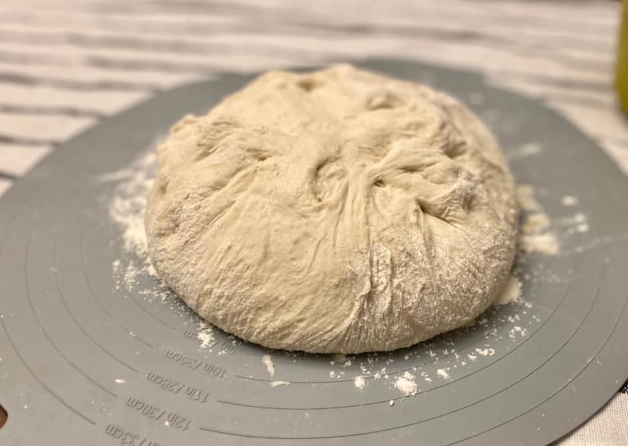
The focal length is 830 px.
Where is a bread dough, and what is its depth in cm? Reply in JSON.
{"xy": [334, 212], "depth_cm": 41.3}
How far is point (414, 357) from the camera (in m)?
0.413
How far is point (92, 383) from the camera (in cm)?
39.8
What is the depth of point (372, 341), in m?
0.405
